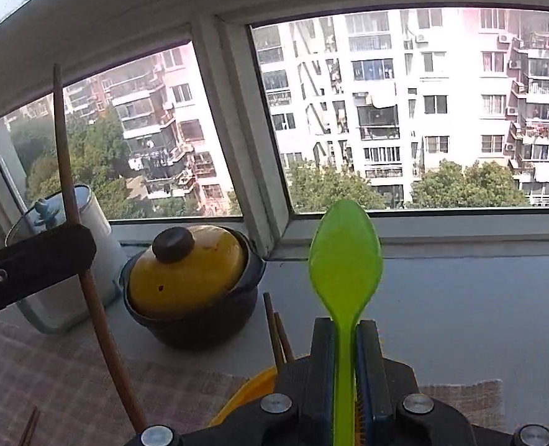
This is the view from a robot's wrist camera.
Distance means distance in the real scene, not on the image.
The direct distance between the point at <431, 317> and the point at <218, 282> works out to 24 centimeters.
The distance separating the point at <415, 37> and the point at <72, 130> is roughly 57 centimeters.
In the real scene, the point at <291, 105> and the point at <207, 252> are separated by 21 centimeters, point to point.
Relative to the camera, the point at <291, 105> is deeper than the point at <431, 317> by 8 centimeters.
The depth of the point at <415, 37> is 37 centimeters.
